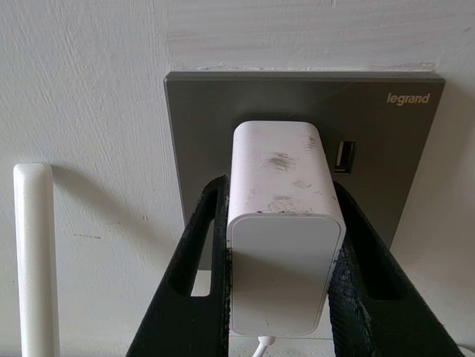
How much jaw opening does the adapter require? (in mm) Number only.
30
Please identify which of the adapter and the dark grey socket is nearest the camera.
adapter
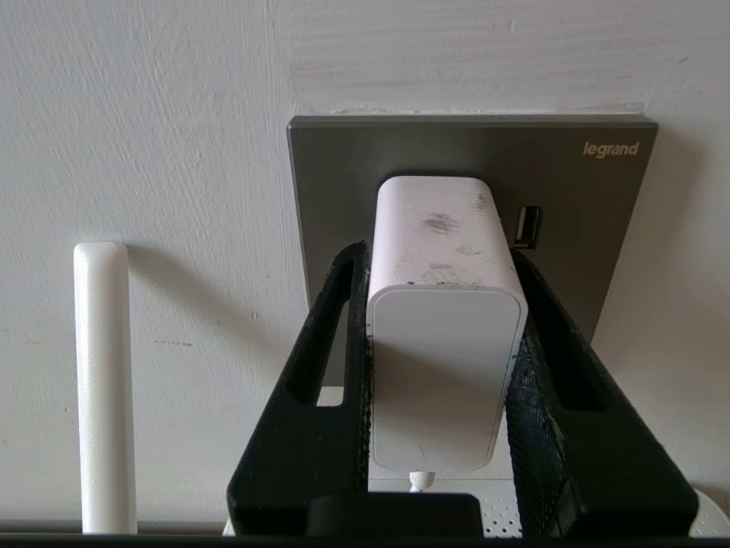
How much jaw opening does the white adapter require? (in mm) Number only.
30
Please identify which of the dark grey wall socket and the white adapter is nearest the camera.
white adapter
